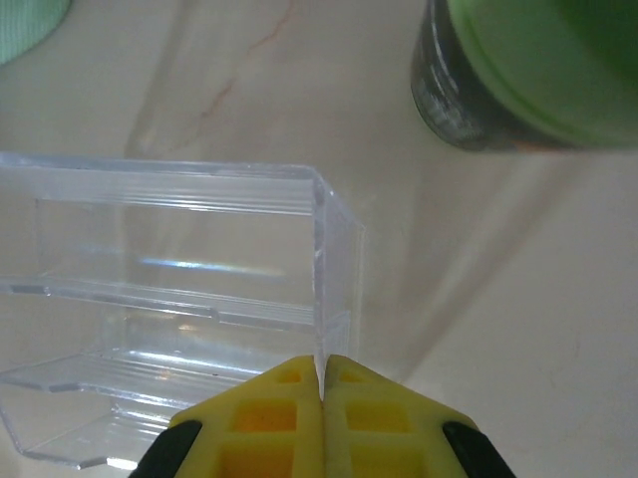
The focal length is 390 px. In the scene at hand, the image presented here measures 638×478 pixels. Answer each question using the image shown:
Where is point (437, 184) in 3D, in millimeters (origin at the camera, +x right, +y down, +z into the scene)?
(41, -19, 134)

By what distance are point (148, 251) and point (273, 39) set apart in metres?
0.10

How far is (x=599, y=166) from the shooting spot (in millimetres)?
125

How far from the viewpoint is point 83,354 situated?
0.581 feet

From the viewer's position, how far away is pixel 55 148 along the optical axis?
0.511 feet

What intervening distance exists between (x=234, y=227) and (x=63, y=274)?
8.5 cm

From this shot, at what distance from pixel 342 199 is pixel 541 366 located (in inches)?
3.73

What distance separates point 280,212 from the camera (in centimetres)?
14.5

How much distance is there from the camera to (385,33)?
5.01 inches

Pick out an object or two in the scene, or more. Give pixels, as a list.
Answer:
- clear plastic box [180, 300]

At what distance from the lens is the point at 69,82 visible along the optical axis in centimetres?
14.9

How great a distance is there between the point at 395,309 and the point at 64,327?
0.15 metres

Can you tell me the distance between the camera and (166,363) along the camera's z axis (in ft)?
0.56

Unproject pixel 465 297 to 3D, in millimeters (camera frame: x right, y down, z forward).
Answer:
(53, 21, 141)

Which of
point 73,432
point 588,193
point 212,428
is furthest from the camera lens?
point 73,432

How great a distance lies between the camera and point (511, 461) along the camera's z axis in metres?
0.15

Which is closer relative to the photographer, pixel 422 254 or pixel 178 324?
pixel 422 254

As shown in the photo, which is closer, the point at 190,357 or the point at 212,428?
the point at 212,428
